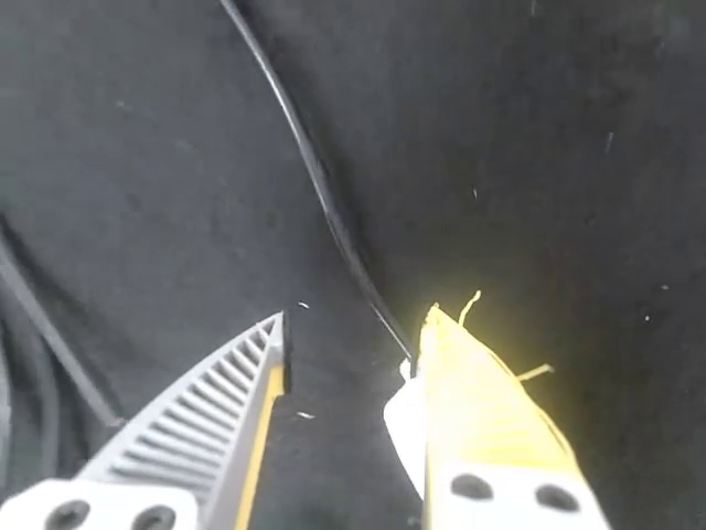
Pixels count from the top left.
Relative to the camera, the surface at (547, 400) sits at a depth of 15.9 cm.
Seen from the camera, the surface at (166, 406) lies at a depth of 9.3 cm.
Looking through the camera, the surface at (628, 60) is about 14.4 cm away.
